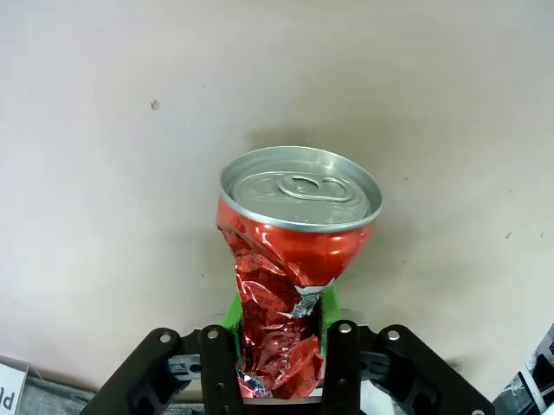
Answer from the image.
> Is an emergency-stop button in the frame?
nope
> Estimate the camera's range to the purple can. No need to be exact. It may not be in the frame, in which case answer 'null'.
null
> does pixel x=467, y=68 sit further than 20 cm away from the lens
nope
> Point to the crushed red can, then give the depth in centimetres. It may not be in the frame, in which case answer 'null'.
x=290, y=258, 9 cm
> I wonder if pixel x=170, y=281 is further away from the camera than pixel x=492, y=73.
yep
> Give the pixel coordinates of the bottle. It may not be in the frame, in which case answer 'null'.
null
